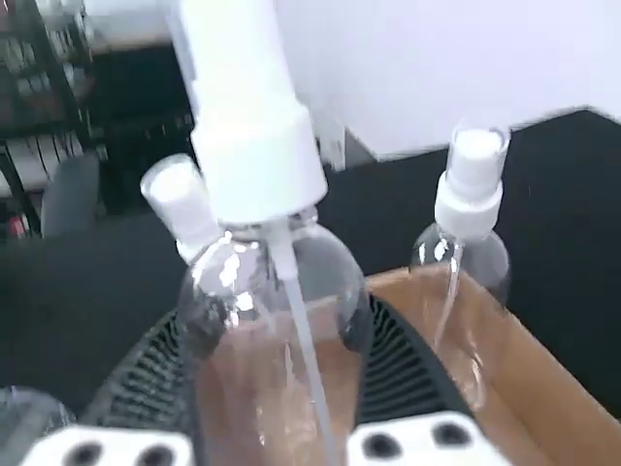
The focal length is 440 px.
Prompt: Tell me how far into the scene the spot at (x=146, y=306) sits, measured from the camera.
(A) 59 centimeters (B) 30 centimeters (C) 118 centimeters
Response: (B) 30 centimeters

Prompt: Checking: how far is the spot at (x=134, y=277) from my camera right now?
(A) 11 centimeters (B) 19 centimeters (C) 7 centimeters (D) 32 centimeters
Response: (D) 32 centimeters

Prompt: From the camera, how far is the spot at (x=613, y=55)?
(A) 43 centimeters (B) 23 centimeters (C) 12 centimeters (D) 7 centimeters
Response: (A) 43 centimeters

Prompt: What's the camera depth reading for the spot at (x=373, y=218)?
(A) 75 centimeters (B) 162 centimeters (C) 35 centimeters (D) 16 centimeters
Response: (C) 35 centimeters

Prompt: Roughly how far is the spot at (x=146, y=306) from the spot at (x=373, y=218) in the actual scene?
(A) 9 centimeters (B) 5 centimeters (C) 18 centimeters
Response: (C) 18 centimeters

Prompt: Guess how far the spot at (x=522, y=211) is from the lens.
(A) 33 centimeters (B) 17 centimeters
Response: (A) 33 centimeters

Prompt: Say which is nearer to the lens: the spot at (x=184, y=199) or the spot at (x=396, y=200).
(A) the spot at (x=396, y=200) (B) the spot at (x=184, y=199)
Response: (B) the spot at (x=184, y=199)

